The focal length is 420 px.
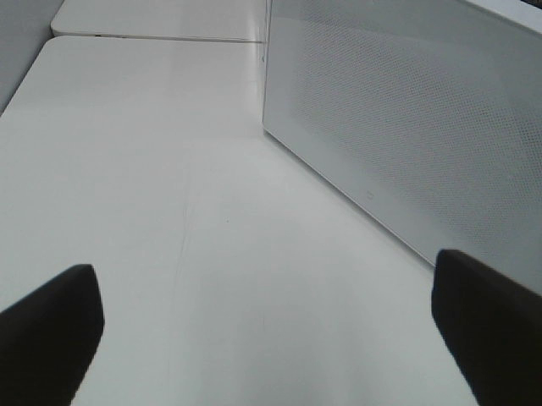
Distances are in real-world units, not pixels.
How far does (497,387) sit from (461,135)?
270 millimetres

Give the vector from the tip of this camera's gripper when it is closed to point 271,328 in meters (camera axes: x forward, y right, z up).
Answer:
(0.259, 0.002, -0.099)

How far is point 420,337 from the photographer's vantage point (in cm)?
38.1

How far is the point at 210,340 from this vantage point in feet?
1.214

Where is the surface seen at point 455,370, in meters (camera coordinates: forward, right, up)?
(0.363, 0.160, -0.160)

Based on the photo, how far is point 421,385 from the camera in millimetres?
353

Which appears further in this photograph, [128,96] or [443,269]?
[128,96]

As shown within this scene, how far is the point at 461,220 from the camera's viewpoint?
1.218ft

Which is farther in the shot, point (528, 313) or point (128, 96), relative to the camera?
point (128, 96)

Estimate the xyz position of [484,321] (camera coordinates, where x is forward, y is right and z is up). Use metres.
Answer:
(0.098, 0.050, -0.032)

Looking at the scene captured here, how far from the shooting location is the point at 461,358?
10.9 cm

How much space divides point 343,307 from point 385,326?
0.041 metres

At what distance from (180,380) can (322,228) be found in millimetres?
206

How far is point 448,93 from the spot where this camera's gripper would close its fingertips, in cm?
26.4

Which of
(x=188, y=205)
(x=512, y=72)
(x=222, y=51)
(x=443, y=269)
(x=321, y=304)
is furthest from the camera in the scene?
(x=222, y=51)

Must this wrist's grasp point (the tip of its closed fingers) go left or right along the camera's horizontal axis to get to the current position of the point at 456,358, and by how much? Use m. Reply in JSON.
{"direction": "right", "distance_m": 0.050}

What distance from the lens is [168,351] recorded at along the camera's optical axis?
14.25 inches

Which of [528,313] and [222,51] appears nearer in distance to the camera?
[528,313]

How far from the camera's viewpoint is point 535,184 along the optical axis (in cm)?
30.2

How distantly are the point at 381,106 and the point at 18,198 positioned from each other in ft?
1.313

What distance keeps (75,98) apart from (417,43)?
47.5 centimetres

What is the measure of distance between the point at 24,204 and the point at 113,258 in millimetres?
131

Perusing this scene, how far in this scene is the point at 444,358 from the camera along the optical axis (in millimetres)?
370

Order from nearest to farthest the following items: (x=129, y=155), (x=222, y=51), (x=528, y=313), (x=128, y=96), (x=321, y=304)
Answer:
(x=528, y=313), (x=321, y=304), (x=129, y=155), (x=128, y=96), (x=222, y=51)

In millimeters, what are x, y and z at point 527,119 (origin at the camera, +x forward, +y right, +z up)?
(286, 175, 44)

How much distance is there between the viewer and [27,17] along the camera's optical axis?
643 millimetres

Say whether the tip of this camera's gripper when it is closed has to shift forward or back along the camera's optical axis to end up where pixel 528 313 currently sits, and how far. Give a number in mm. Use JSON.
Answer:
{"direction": "back", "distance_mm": 37}
